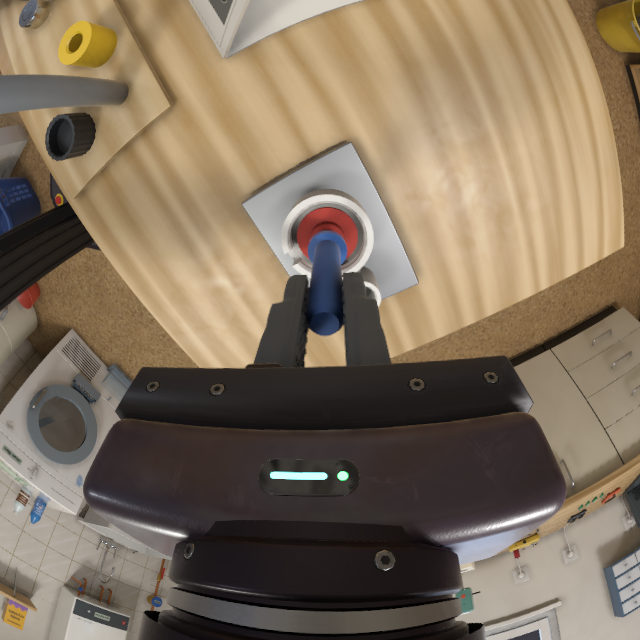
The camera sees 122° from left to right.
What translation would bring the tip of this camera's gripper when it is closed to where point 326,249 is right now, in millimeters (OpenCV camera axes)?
(1, -28, 25)

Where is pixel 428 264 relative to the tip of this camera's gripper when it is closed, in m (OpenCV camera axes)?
(0.106, -0.039, 0.123)

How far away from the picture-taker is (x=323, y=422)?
63 mm

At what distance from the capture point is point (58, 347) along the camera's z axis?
1.255m

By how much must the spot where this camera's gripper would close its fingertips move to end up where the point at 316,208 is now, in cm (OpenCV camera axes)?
(-0.6, -7.3, 6.8)

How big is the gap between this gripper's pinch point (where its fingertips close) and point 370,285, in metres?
0.097

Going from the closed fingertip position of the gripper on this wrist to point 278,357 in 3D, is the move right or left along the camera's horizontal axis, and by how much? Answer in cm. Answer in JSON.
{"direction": "left", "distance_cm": 1.7}

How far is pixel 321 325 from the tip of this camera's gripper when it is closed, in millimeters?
34

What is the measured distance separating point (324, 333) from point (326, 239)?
9.1 centimetres

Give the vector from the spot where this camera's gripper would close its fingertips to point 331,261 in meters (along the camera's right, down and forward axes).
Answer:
(0.003, -0.017, 0.009)

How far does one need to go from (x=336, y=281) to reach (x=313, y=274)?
17 mm

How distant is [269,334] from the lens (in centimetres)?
11.4

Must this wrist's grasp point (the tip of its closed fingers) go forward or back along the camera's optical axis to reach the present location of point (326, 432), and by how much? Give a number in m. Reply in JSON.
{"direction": "back", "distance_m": 0.102}

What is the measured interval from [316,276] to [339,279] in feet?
0.041

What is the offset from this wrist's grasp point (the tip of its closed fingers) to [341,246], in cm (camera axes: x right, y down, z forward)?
(1.2, -3.5, 4.3)

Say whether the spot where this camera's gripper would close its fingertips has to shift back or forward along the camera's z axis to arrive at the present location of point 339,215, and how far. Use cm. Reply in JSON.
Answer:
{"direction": "forward", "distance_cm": 6.7}

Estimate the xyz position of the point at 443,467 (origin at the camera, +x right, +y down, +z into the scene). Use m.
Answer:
(0.024, 0.028, 0.050)

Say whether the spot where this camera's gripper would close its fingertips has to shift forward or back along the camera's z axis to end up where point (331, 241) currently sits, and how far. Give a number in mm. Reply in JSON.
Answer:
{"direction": "forward", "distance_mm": 39}

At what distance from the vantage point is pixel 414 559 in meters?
0.034

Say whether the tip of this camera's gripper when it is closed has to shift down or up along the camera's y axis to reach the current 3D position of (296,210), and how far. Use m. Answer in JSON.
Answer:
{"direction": "up", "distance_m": 0.068}
